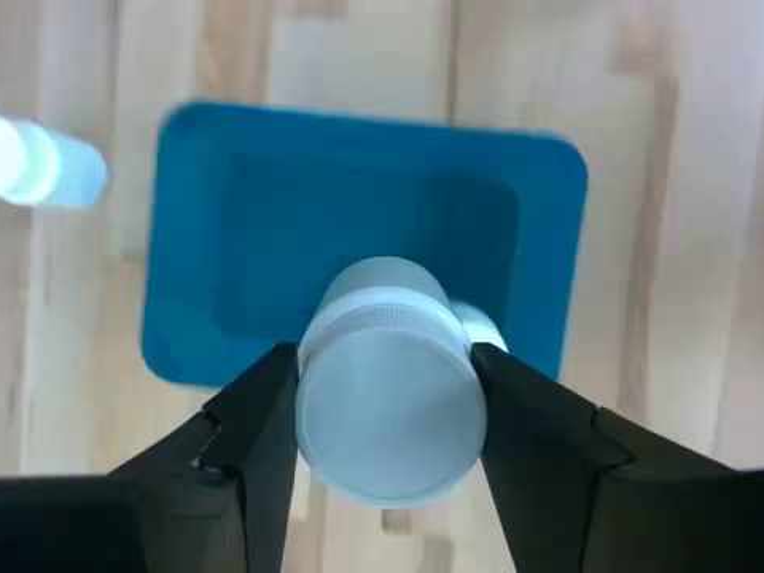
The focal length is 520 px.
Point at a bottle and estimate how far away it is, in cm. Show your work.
Location: (18, 161)
Edge pixels: (14, 202), (36, 124)
Apparent size = √((36 − 14)² + (202 − 124)²) = 81 px
Real size ≈ 3.8 cm
Depth = focal length × real size / apparent size = 520 × 3.8 / 81 = 24.4 cm
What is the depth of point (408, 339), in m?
0.092
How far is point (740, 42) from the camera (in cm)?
27.1
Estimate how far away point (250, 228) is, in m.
0.295
